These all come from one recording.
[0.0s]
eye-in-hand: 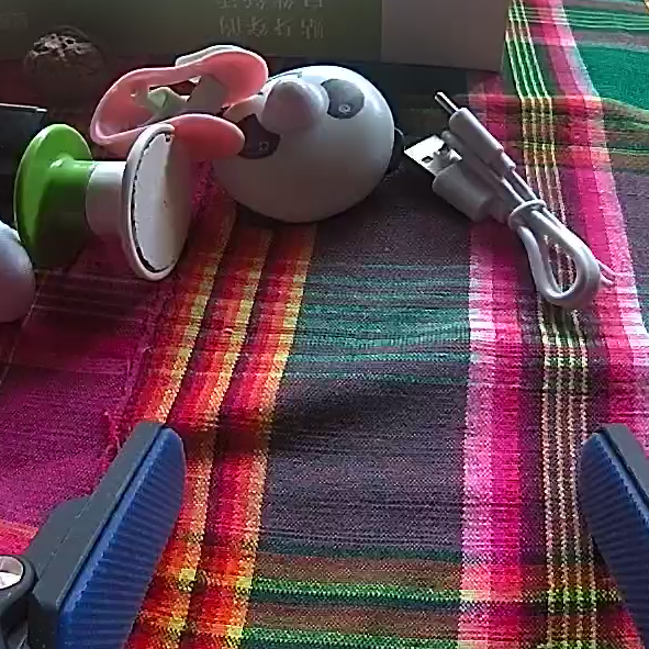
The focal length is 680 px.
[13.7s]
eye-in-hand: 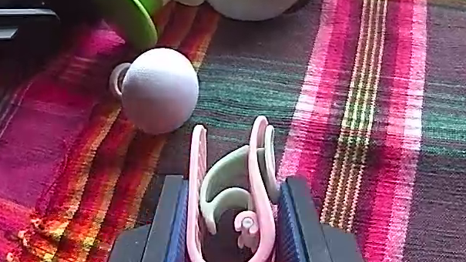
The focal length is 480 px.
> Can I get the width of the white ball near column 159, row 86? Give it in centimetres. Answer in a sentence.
The breadth of the white ball near column 159, row 86 is about 2.5 centimeters.
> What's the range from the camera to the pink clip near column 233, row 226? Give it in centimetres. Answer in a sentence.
The pink clip near column 233, row 226 is at a depth of 11.4 centimeters.
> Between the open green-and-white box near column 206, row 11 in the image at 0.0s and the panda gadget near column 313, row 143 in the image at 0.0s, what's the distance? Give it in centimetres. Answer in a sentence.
The straight-line distance between the open green-and-white box near column 206, row 11 in the image at 0.0s and the panda gadget near column 313, row 143 in the image at 0.0s is 7.3 centimeters.
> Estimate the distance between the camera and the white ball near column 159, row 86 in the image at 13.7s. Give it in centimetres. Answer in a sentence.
Relative to the camera, the white ball near column 159, row 86 in the image at 13.7s sits at a depth of 13.7 centimeters.
